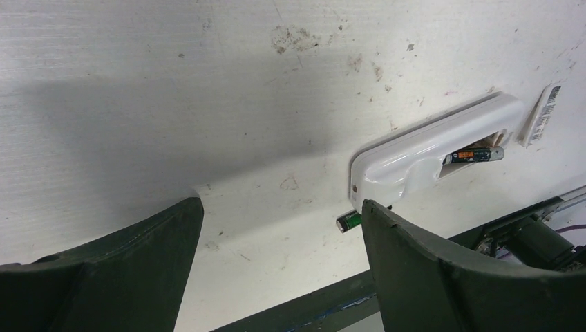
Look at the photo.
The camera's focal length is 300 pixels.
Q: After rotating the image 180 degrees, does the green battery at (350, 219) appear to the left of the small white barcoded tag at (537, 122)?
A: No.
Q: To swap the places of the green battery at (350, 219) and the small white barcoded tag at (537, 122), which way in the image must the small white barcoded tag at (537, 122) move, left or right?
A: Left.
